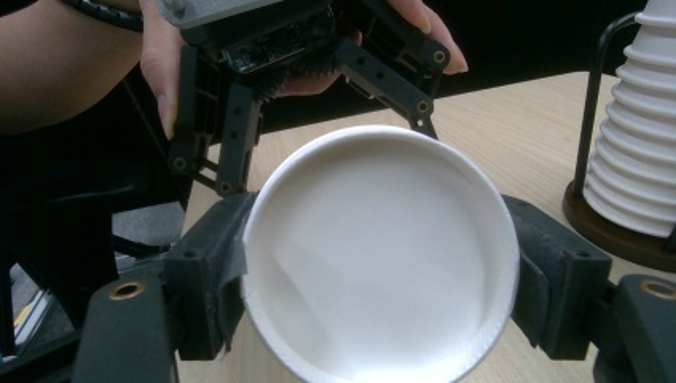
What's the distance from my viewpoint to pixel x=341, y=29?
About 150mm.

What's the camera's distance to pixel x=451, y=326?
About 78mm.

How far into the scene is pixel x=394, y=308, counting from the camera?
About 79mm.

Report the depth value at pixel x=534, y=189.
About 292mm.

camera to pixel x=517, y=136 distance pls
About 375mm.

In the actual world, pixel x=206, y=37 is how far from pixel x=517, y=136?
About 343mm.

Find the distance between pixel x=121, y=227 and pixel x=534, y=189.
About 1598mm.

